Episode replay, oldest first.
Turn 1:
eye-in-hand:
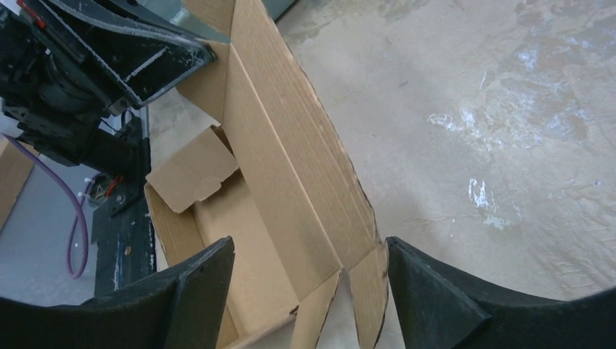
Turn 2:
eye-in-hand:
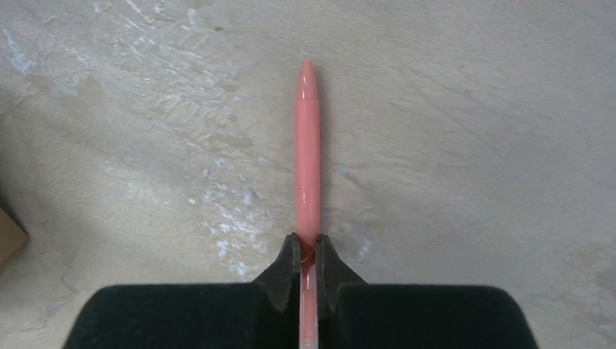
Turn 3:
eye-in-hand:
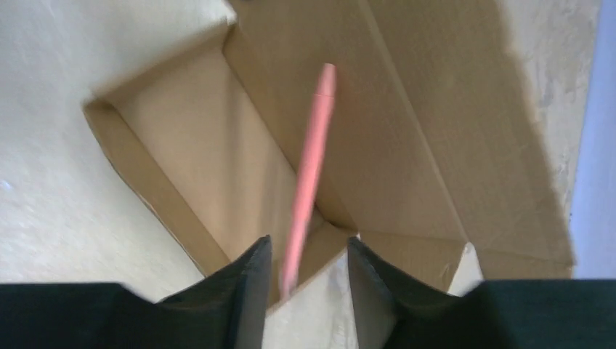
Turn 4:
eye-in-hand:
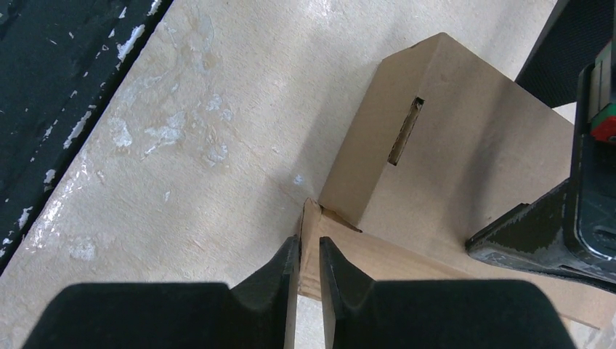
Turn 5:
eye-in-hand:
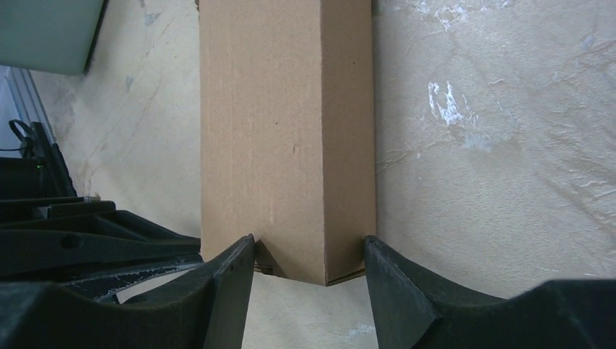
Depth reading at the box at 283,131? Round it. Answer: About 14cm.
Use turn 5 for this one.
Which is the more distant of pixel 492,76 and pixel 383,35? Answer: Pixel 383,35.
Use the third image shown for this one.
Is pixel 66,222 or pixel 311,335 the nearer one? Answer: Pixel 66,222.
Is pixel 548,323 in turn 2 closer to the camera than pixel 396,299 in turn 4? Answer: No.
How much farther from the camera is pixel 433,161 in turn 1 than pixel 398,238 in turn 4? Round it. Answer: 14cm.
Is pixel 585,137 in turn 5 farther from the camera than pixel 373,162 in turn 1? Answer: No.
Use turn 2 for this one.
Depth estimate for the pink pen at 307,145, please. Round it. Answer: About 14cm.
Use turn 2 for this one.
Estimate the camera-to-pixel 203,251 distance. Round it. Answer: About 16cm.
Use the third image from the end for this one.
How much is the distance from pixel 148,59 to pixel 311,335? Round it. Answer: About 27cm.
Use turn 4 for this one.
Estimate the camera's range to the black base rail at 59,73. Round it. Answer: About 13cm.
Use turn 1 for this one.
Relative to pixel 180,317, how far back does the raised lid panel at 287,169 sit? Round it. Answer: About 11cm.
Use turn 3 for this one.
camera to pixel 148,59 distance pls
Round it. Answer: About 24cm.
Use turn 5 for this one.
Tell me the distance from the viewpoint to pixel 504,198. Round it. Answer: About 14cm.
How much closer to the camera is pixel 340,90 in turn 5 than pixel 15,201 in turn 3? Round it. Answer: 7cm.
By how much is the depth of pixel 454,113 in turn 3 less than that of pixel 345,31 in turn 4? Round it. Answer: 4cm.
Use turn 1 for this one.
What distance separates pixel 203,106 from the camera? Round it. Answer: About 28cm.
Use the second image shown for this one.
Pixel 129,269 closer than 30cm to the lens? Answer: Yes.
